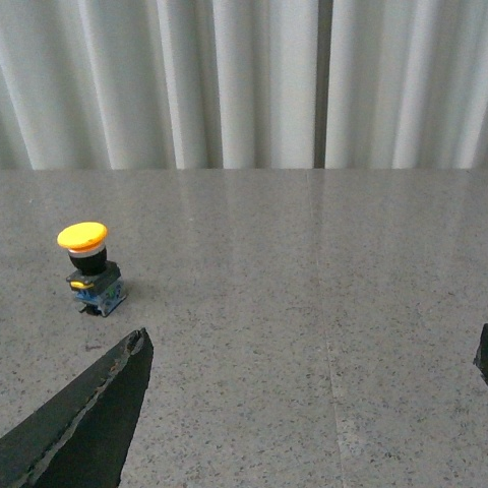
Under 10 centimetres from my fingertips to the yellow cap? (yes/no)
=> No
